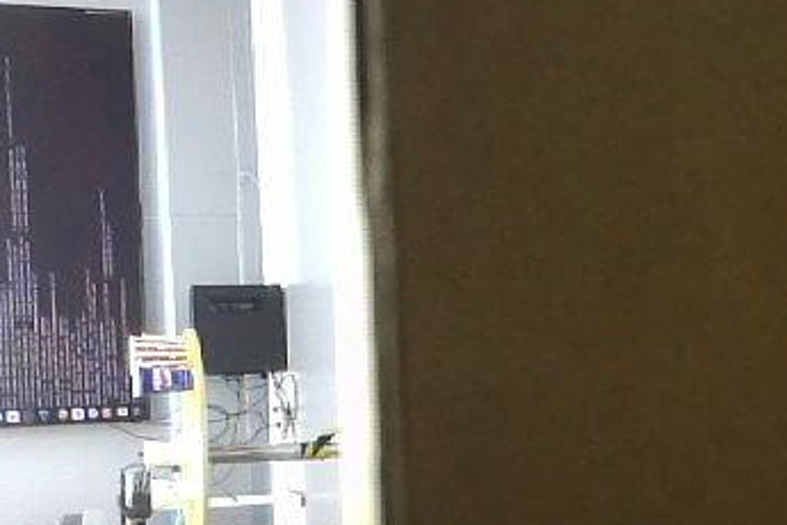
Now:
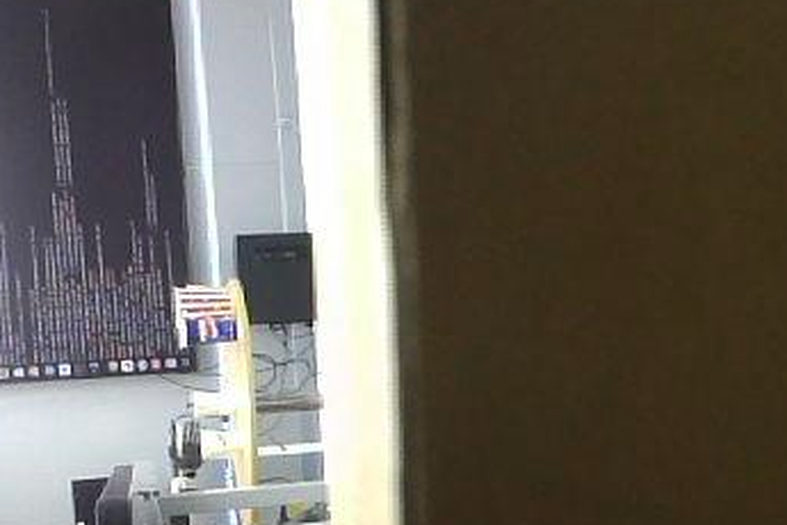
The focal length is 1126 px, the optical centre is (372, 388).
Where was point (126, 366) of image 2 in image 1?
[76, 414]
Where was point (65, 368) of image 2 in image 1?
[13, 415]
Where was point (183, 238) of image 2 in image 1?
[139, 288]
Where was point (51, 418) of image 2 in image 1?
out of view
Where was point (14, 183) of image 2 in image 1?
out of view
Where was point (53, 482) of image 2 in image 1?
out of view
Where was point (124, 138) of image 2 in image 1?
[82, 187]
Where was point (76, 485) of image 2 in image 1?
out of view
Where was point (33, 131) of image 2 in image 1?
out of view
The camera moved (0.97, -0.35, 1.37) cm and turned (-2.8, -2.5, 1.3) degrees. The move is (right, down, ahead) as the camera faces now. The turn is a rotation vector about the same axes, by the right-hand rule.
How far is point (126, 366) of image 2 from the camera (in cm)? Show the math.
Match in image 1: (76, 414)
Lens distortion: small
With the camera's turn undone = (76, 414) rotated by (2.8, 2.5, -1.3) degrees = (128, 365)
Parallax in x = 128 - 126 = 2 px, too small to triangulate
Estimated depth: about 486.2 cm
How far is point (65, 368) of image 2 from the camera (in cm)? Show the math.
Match in image 1: (13, 415)
Lens distortion: small
With the camera's turn undone = (13, 415) rotated by (2.8, 2.5, -1.3) degrees = (67, 367)
Parallax in x = 67 - 65 = 2 px, too small to triangulate
Estimated depth: about 482.7 cm
